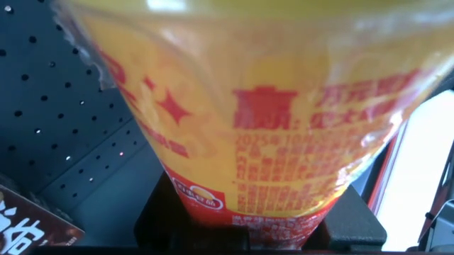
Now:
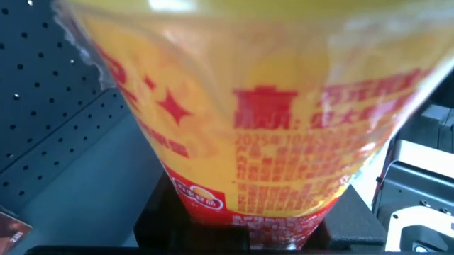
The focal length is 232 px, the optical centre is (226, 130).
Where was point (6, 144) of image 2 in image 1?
[67, 148]
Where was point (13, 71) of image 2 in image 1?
[83, 77]
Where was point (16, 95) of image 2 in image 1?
[82, 100]
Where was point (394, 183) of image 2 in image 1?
[448, 223]
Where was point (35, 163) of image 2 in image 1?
[89, 167]
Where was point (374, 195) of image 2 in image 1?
[422, 232]
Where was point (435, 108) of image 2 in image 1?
out of view
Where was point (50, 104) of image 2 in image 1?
[109, 109]
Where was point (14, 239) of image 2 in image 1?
[69, 244]
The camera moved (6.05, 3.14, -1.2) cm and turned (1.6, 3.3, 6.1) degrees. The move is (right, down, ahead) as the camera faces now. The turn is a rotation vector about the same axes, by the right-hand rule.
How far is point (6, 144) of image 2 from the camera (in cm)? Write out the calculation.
Same point in image 1: (67, 148)
Lens distortion: too large to triangulate
Estimated depth ≈ 26.2 cm
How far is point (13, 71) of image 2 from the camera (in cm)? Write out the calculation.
Same point in image 1: (83, 77)
Lens distortion: small
With the camera's turn undone = (83, 77) rotated by (-1.6, -3.3, -6.1) degrees = (60, 99)
Disparity in x = 60 - 13 = 47 px
Pixels from centre = 60 - 226 = -166 px
Depth = (focal length · move right - pixels from centre · move ahead) / disparity = (232 · 6.05 - (-166) · (-1.2)) / 47 = (1403.6 - 199.2) / 47 = 1204.4 / 47 = 25.6 cm
